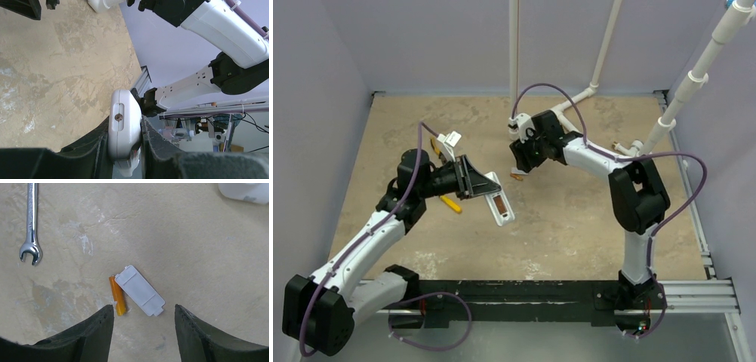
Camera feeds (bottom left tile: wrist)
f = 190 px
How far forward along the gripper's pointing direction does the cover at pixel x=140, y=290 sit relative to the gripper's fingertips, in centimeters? 4.1 centimeters
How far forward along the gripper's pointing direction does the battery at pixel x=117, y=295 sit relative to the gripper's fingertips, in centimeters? 3.8 centimeters
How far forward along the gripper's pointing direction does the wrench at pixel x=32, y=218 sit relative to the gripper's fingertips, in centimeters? 10.2 centimeters
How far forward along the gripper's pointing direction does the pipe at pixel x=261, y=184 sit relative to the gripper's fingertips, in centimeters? 7.8 centimeters
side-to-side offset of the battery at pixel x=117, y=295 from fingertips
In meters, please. Left 0.028 meters
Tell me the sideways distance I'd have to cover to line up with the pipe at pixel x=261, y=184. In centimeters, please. Right 9.8 centimeters
